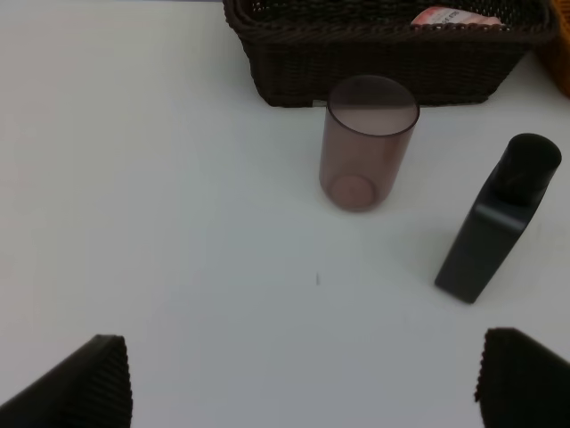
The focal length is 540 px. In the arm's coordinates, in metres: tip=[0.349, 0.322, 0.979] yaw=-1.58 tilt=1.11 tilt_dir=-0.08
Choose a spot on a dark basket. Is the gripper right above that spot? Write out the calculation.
Dark basket: pixel (384, 63)
Where the gripper would land: below the picture
Error right in the picture ~ 0.104 m
Error up in the picture ~ 0.351 m
Picture right, in the arm's axes = (cos(yaw), sin(yaw)) = (cos(-1.58), sin(-1.58)) = (-0.009, -1.000)
Picture up, in the arm's axes = (-sin(yaw), cos(yaw)) = (1.000, -0.009)
Move = error right * picture right + error up * picture up = 0.104 * (-0.009, -1.000) + 0.351 * (1.000, -0.009) = (0.350, -0.107) m
Target = tip + move = (0.349, 0.322) + (0.350, -0.107) = (0.699, 0.215) m
Distance to move = sqrt(0.350**2 + (-0.107)**2) = 0.366 m
Lined up (within 0.02 m)? 0.366 >= 0.02, so no
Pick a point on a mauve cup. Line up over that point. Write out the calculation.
Mauve cup: pixel (367, 142)
Where the gripper would land: below the picture
Error right in the picture ~ 0.073 m
Error up in the picture ~ 0.230 m
Picture right, in the arm's axes = (cos(yaw), sin(yaw)) = (cos(-1.58), sin(-1.58)) = (-0.009, -1.000)
Picture up, in the arm's axes = (-sin(yaw), cos(yaw)) = (1.000, -0.009)
Move = error right * picture right + error up * picture up = 0.073 * (-0.009, -1.000) + 0.230 * (1.000, -0.009) = (0.229, -0.075) m
Target = tip + move = (0.349, 0.322) + (0.229, -0.075) = (0.578, 0.247) m
Distance to move = sqrt(0.229**2 + (-0.075)**2) = 0.241 m
Lined up to begin with (within 0.02 m)? 0.241 >= 0.02, so no
